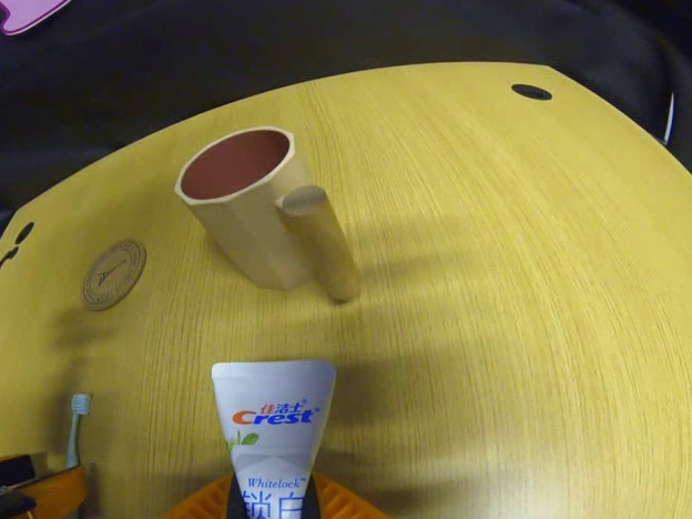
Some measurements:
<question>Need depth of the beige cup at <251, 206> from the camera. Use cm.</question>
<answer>17.9 centimetres.</answer>
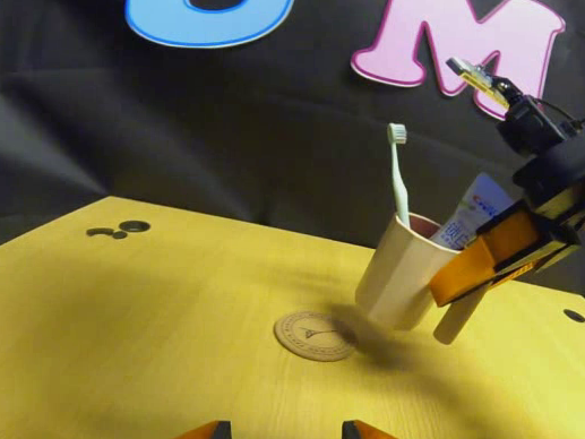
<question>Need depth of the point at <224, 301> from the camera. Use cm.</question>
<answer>40.0 centimetres.</answer>
